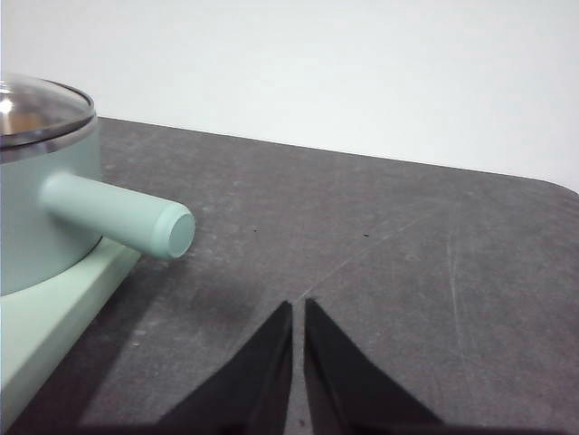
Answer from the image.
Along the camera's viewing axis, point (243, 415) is 0.069 m out.
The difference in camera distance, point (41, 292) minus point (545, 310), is -0.144 m.
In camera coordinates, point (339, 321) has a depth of 0.338 m.
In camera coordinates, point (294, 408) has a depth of 0.261 m.
